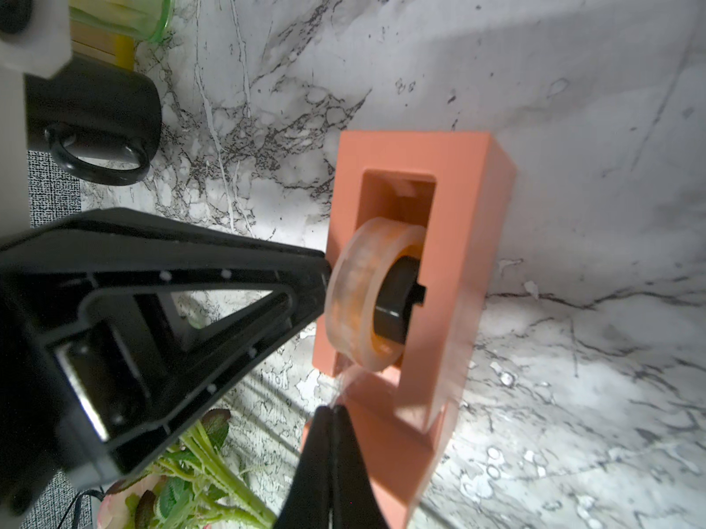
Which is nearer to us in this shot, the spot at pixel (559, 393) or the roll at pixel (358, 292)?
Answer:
Looks like the roll at pixel (358, 292).
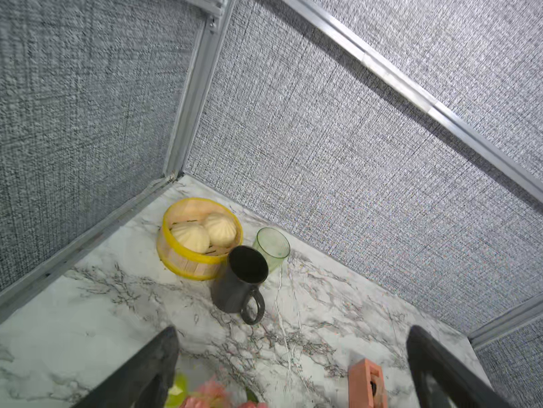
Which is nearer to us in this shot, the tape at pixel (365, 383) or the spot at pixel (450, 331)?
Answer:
Looks like the tape at pixel (365, 383).
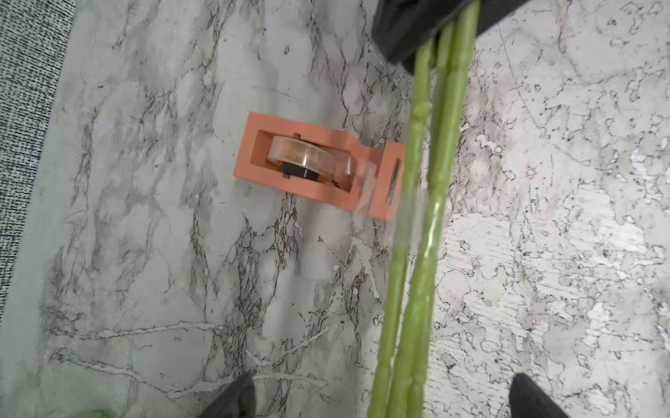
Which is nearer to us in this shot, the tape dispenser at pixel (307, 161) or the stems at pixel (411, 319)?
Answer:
Looks like the stems.
